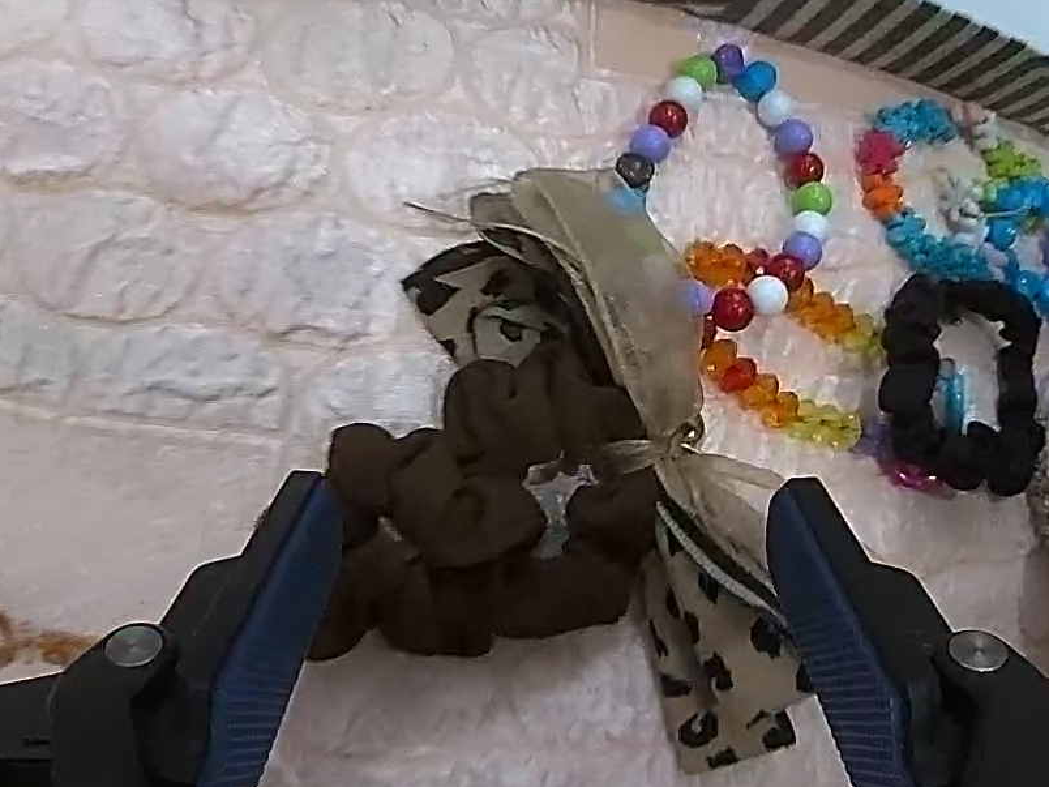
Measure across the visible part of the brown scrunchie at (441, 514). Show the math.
Physical span ≈ 4.4 cm
Edges: (443, 407), (500, 636)
Span in pixels = √((500 − 443)² + (636 − 407)²) = 236 px
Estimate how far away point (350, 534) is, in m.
0.133
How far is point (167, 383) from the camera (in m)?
0.147
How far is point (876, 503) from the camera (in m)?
0.179
